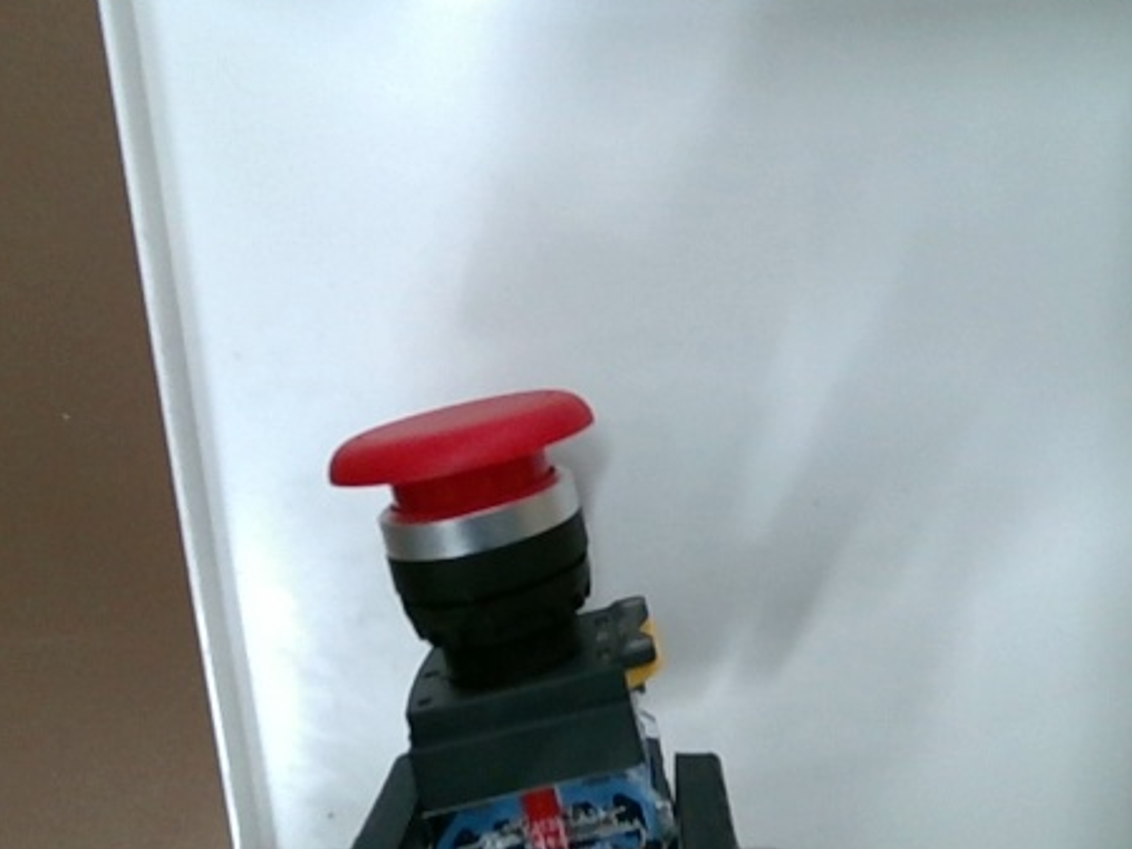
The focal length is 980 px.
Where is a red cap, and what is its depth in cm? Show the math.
Pixel: (460, 447)
Endpoints: (353, 486), (585, 428)
Span in pixels = √((585 − 353)² + (486 − 428)²) = 239 px
Physical span ≈ 3.5 cm
Distance = focal length × physical span ÷ span in pixels = 980 × 3.5 ÷ 239 = 14.4 cm
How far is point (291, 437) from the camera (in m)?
0.191
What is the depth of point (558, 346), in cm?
18.8
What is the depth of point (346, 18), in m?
0.174
